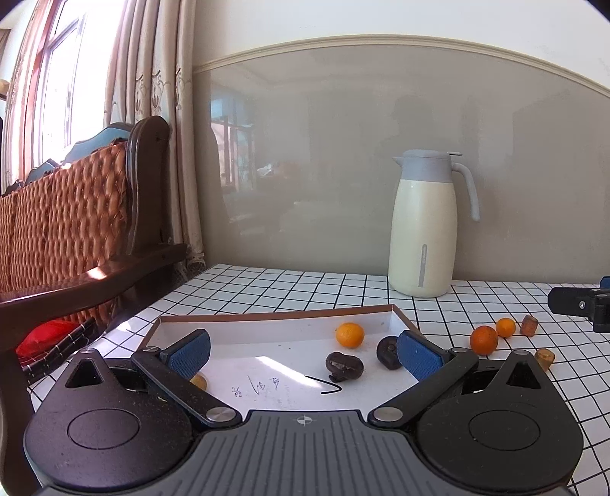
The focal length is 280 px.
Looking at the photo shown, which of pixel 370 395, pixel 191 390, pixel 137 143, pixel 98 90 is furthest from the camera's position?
pixel 98 90

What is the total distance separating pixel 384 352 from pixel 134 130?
27.47 inches

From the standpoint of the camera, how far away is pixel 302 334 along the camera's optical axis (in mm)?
380

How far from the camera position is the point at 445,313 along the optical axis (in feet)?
1.46

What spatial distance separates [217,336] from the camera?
36.6cm

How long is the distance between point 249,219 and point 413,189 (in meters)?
0.41

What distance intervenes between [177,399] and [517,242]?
0.72 metres

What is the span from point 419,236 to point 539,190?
0.38 m

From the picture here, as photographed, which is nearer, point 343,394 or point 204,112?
point 343,394

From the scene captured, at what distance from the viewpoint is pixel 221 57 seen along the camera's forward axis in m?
0.60

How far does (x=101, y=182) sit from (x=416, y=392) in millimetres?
788

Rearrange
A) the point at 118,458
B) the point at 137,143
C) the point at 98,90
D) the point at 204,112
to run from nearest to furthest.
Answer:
the point at 118,458 < the point at 137,143 < the point at 204,112 < the point at 98,90

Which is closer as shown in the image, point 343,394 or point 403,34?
point 343,394

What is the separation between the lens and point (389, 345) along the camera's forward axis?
327 millimetres

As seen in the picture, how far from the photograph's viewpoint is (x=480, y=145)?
20.10 inches

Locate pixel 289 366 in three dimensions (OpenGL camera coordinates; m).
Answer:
(-0.018, -0.124, -0.333)

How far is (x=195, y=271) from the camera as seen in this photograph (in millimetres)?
741

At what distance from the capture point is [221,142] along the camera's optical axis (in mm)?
667

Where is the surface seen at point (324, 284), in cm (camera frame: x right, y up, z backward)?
(4.0, -4.2, -59.0)

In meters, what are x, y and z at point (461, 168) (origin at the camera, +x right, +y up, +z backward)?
(0.288, 0.175, -0.447)

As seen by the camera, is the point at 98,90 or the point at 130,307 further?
the point at 98,90

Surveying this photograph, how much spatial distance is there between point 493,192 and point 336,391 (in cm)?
55.0

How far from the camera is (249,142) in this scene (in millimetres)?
650
